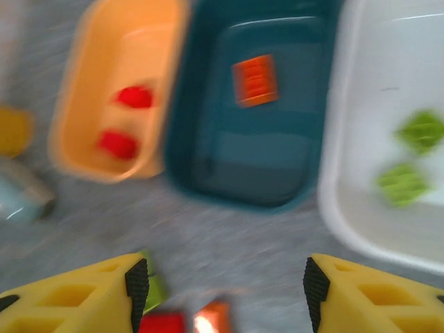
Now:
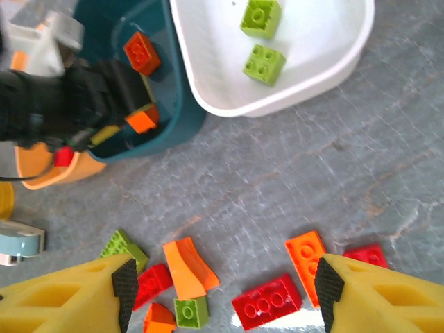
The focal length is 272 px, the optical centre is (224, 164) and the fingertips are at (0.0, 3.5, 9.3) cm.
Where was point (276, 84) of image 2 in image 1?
[399, 207]
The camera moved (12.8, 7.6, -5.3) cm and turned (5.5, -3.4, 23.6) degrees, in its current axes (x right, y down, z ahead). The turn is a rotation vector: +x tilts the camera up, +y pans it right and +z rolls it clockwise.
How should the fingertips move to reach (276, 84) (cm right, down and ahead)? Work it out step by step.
Same point in image 1: (399, 207)
Lens distortion: small
Corrected for the turn = (399, 207) rotated by (-5.5, 3.4, -23.6) degrees = (432, 154)
Disparity in x = 432 − 276 = 156 px
Pixels from centre = 432 − 224 = 208 px
Depth = (focal length × move right − pixels from centre × move ahead) ÷ disparity = (272 × 12.8 − 208 × (-5.3)) ÷ 156 = (3481.6 − (-1102.4)) ÷ 156 = 4584 ÷ 156 = 29.4 cm
Right of the camera = (x − centre x) × depth ÷ focal length = (276 − 224) × 29.4 ÷ 272 = 5.6 cm
Down from the camera = (y − centre y) × depth ÷ focal length = (84 − 164) × 29.4 ÷ 272 = -8.6 cm
From the fingertips = (right, down, depth) − fingertips = (5.6, -8.6, 29.4) − (0.0, 3.5, 9.3) = (5.6, -12.1, 20.1) cm
Would the fingertips close on that exact spot? no
